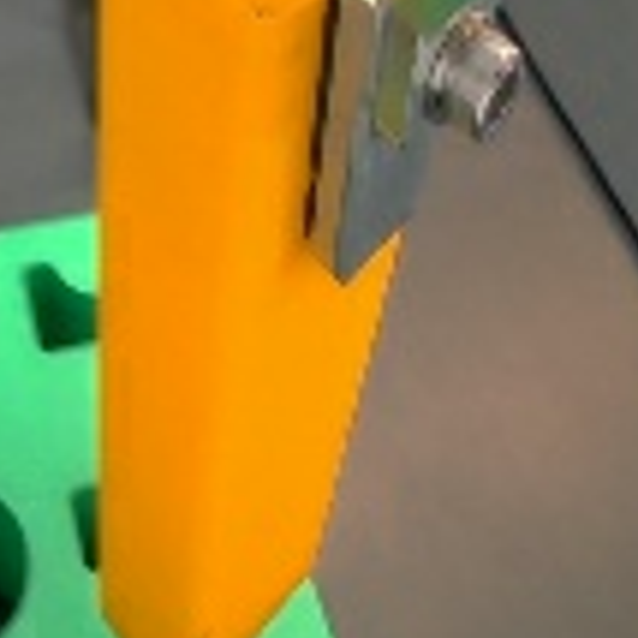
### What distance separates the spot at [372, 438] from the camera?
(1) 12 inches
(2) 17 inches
(2)

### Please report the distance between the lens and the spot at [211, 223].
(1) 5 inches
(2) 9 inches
(1)

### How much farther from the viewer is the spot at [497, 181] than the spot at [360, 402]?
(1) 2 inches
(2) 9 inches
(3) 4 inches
(3)

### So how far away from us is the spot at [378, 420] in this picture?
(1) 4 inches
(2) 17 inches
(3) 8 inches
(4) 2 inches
(2)

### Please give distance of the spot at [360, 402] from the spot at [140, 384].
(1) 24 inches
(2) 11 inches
(2)

